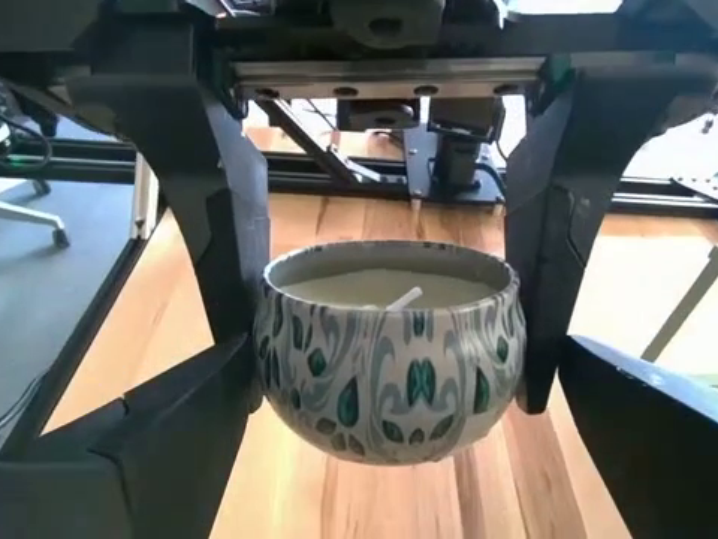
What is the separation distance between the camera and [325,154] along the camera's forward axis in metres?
0.603

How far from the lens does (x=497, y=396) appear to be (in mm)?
94

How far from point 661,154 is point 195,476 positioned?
84.4cm

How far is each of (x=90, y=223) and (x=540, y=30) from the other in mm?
2025

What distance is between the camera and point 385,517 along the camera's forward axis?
331 millimetres

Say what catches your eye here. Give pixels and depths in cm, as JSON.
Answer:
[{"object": "patterned candle bowl", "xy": [392, 360], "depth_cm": 8.6}]

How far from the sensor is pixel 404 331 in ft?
0.281

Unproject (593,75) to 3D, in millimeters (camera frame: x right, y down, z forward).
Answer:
(45, -38, 92)

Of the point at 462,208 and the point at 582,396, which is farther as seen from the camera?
the point at 462,208

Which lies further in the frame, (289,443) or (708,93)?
(289,443)

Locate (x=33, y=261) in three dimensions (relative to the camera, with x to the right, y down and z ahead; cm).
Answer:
(-110.8, -2.8, 166.6)

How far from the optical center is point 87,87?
98mm

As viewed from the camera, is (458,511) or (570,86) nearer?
(570,86)

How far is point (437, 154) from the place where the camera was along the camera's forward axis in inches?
24.06

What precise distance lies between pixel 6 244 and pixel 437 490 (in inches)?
74.38

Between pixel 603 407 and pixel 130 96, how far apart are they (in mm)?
110

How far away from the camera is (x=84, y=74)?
0.319ft

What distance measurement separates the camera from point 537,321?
0.347 ft
